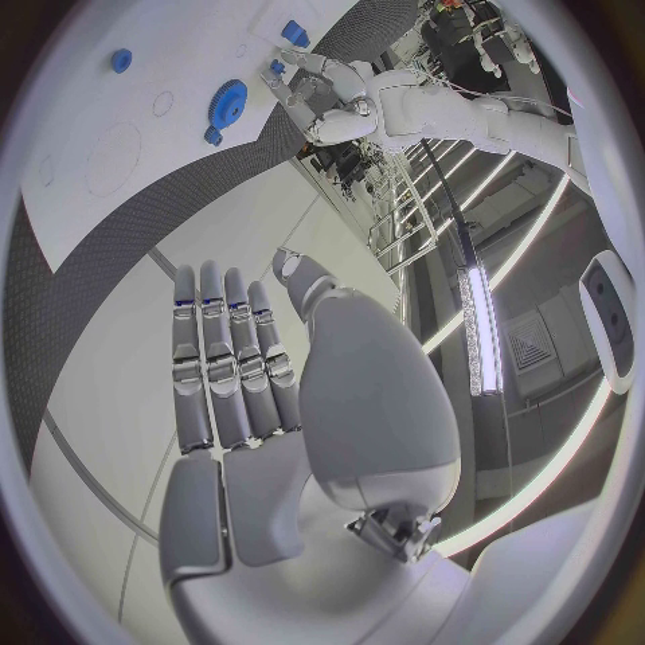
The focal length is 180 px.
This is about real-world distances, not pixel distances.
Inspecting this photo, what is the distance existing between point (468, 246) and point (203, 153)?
791mm

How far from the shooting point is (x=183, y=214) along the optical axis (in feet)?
0.83

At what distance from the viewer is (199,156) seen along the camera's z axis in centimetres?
18.7

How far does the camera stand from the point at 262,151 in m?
0.36

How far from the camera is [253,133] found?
261mm

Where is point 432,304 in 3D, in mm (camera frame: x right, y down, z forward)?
(1504, -178, 2057)

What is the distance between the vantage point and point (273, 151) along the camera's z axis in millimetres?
406

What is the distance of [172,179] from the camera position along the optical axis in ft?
0.55

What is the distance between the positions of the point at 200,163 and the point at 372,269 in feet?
3.97

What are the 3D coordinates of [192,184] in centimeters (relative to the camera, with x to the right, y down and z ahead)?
(-20.3, -18.0, 22.2)

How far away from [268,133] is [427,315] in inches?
92.26

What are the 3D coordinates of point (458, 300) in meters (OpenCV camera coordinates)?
(1.759, -0.210, 1.807)

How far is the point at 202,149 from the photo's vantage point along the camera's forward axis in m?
0.18

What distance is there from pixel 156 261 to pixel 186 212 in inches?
20.13

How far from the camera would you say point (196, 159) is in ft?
0.61

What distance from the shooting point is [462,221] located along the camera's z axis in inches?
19.66
